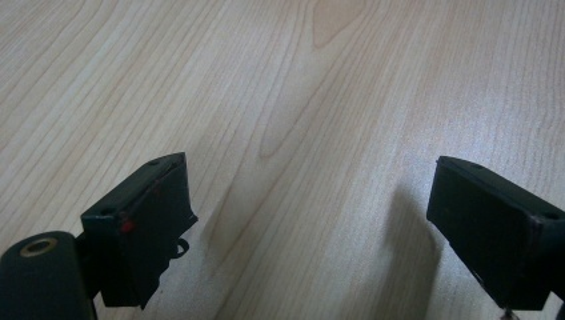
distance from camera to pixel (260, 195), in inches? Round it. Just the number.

4

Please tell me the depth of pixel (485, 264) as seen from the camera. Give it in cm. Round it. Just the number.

7

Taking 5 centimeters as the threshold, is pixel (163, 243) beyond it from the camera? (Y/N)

Y

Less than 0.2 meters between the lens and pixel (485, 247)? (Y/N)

Y

